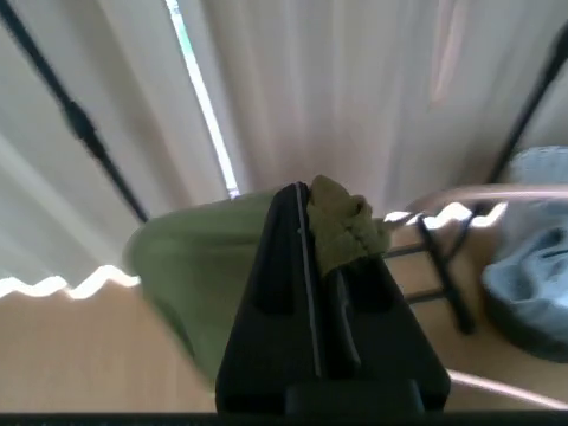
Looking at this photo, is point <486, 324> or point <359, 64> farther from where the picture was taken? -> Point <486, 324>
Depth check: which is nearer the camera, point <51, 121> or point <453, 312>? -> Point <51, 121>
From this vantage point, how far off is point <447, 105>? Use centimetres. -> 88.1 cm
